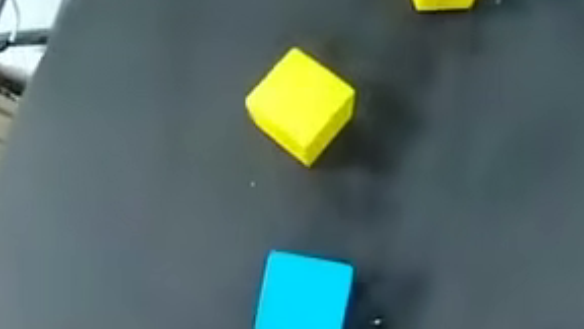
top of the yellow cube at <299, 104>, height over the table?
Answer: About 3.0cm
